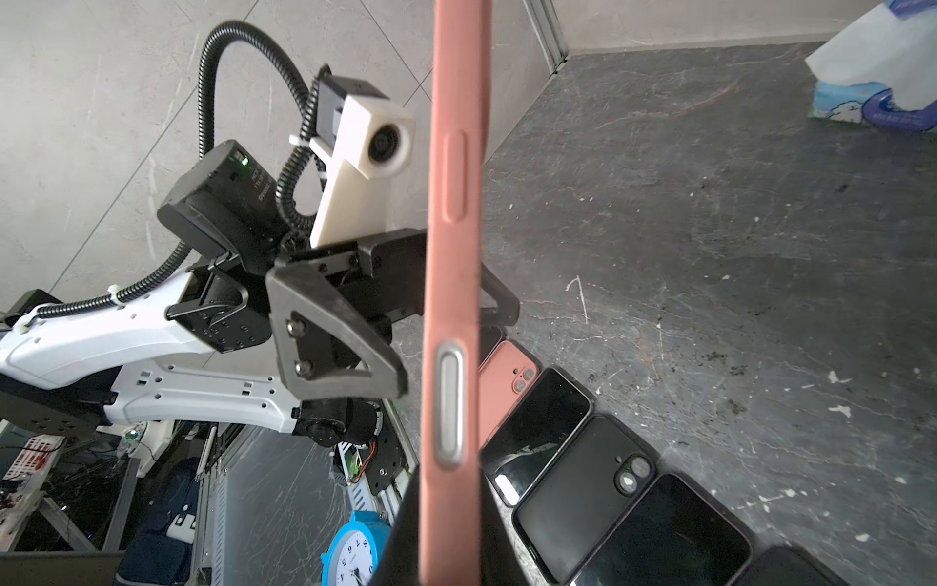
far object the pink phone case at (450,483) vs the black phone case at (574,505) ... black phone case
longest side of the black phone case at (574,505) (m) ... 0.150
